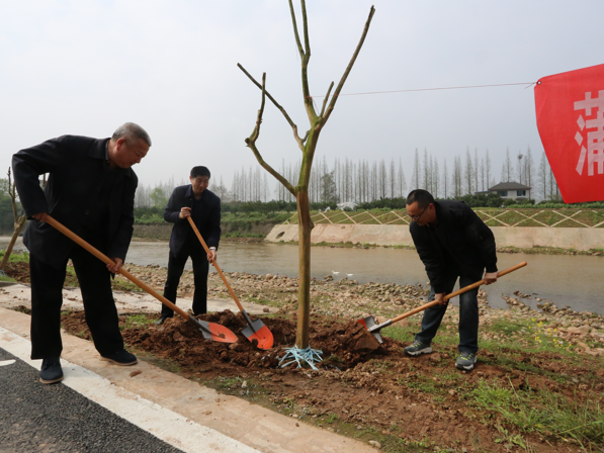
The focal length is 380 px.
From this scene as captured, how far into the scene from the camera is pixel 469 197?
32540 mm

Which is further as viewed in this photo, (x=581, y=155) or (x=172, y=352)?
(x=581, y=155)

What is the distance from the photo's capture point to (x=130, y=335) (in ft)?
11.3

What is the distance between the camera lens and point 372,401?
2.20 metres

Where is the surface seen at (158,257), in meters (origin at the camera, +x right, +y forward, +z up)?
(-6.63, 17.55, -1.43)

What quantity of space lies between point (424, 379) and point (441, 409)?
0.45m

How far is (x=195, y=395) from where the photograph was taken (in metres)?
2.19

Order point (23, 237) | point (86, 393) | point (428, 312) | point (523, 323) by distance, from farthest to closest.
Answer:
point (523, 323) > point (428, 312) > point (23, 237) > point (86, 393)

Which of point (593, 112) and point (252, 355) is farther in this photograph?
point (593, 112)

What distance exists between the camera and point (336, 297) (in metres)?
7.12

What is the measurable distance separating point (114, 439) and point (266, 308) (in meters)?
3.89

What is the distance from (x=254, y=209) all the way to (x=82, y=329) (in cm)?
3879

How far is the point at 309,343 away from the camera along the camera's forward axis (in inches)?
124

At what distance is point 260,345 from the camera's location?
350 centimetres

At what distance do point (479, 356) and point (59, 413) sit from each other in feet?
10.2

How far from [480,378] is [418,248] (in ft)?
3.86

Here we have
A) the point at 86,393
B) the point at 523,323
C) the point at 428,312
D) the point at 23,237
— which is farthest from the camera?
the point at 523,323

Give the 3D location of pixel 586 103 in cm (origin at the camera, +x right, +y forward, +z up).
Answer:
(295, 381, 128)

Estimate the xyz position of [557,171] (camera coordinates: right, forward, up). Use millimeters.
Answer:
(2821, 4052, 605)

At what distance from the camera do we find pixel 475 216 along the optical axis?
3.10 metres

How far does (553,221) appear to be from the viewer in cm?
1969

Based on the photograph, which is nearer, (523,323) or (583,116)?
(583,116)

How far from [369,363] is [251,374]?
922 mm
